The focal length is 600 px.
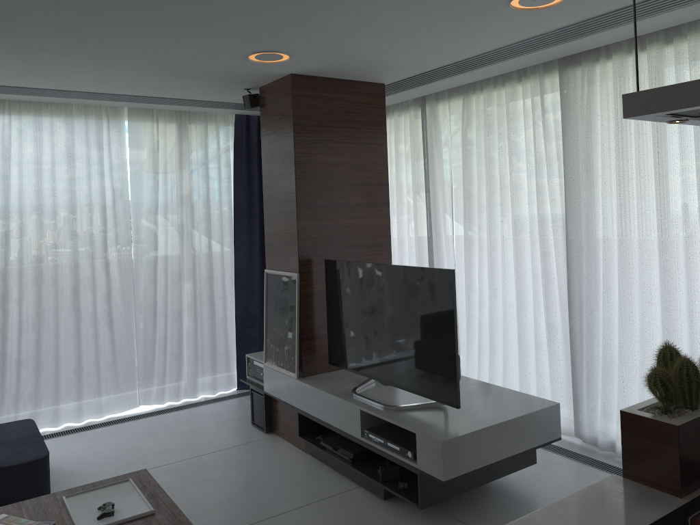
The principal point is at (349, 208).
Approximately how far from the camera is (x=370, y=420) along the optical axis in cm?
343

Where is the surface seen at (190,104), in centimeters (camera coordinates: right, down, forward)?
(-132, -86, 499)

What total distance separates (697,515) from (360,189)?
3.04 meters

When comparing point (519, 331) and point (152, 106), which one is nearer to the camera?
point (519, 331)

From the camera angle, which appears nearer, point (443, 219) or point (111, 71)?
point (111, 71)

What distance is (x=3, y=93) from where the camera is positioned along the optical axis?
170 inches

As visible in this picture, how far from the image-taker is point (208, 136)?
5.53m

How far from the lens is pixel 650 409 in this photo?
184cm

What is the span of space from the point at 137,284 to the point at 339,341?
209 centimetres

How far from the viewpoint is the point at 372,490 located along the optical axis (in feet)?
11.2

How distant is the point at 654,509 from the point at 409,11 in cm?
224

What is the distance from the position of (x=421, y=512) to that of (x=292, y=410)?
1.27 metres

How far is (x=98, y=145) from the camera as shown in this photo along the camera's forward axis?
194 inches

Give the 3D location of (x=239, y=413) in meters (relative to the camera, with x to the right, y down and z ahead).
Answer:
(-0.90, 1.67, 4.92)

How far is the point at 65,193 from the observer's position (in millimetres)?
4829

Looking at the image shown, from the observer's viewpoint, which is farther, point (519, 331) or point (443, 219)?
point (443, 219)

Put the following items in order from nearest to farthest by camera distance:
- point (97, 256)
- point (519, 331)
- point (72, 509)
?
point (72, 509)
point (519, 331)
point (97, 256)

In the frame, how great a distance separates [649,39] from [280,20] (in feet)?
7.04

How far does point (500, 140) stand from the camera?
4.51m

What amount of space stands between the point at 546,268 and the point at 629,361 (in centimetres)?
80

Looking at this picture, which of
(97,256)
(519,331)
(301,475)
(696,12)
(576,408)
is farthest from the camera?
(97,256)

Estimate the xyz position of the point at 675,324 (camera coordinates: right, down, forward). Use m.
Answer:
(1.86, 0.66, 3.45)

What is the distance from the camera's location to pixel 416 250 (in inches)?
208
